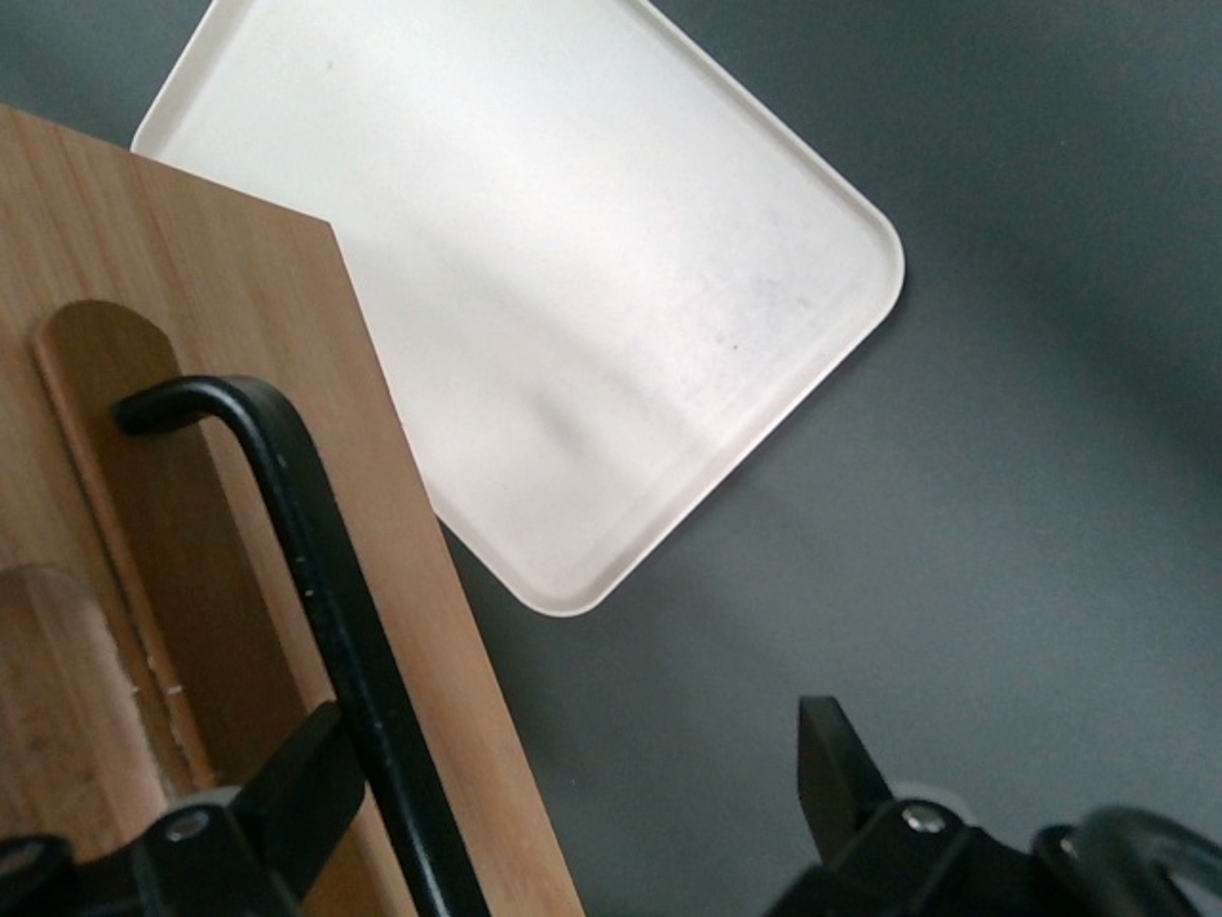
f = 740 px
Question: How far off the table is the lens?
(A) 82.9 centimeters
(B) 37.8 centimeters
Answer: B

